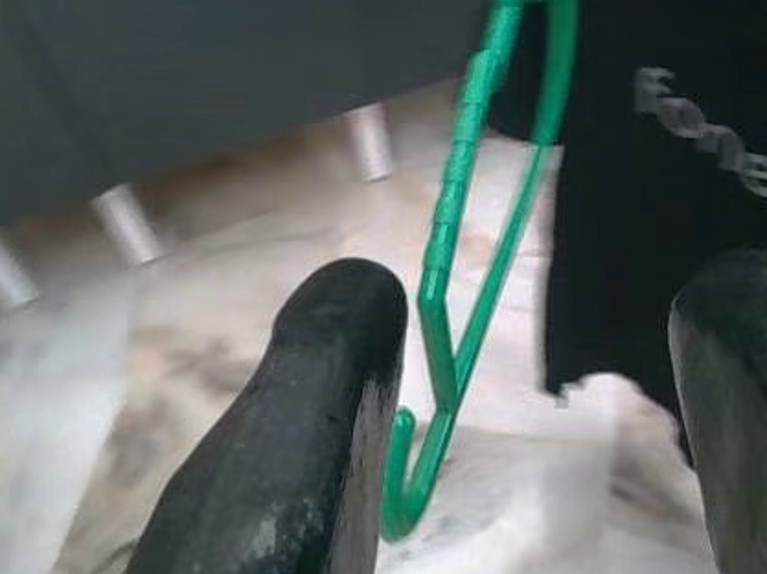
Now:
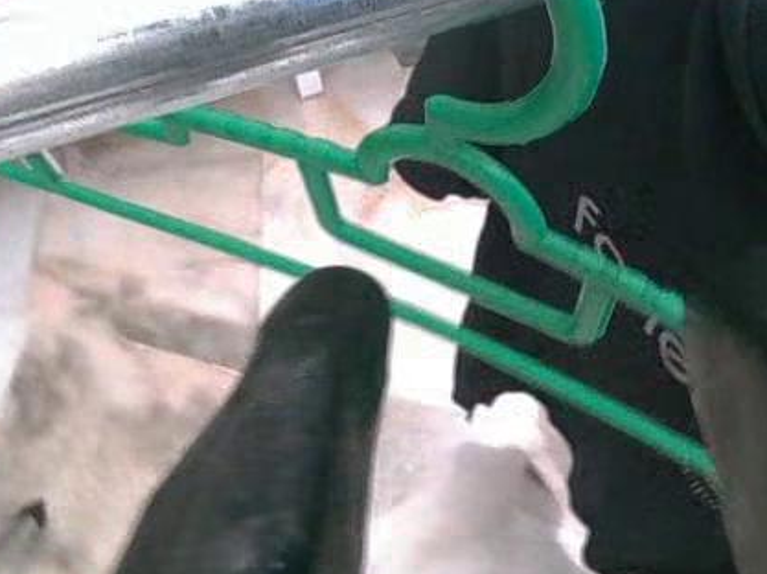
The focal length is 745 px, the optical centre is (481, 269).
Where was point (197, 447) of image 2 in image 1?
on the gripper
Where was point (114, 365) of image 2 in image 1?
[205, 415]
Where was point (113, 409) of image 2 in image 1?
hidden
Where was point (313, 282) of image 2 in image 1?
on the gripper
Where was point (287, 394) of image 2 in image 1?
on the gripper
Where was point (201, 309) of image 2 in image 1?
hidden
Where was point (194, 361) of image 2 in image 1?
hidden
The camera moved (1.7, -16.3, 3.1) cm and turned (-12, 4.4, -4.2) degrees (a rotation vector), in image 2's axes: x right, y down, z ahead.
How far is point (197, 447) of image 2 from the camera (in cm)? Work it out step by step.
Match in image 1: it moves with the camera, so can't triangulate
Estimated depth ≈ 6.7 cm
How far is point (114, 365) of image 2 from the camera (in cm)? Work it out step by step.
Match in image 1: (205, 415)
Lens distortion: small
Corrected for the turn = (205, 415) rotated by (12, -4.4, 4.2) degrees = (138, 236)
Parallax in y = 236 - 365 = -129 px
Pixels from centre = 236 - 269 = -33 px
Depth = (focal length · move down - pixels from centre · move ahead) / parallax = (745 · (-16.3) - (-33) · 3.1) / (-129) = (-12143.5 - (-102.3)) / (-129) = -12041.2 / (-129) = 93.3 cm
